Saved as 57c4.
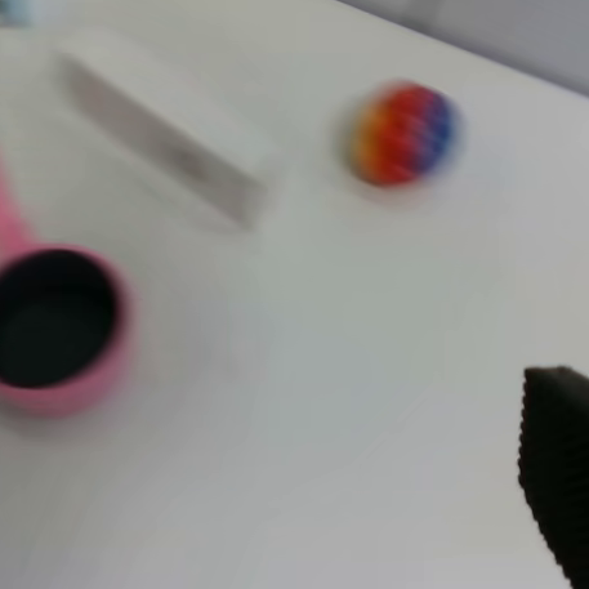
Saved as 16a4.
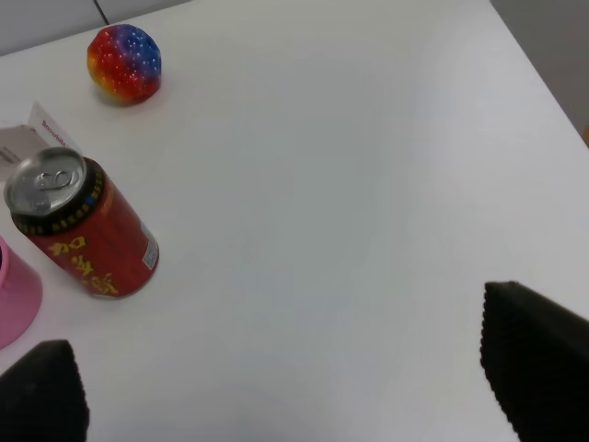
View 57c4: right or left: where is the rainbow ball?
right

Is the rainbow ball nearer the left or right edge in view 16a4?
left

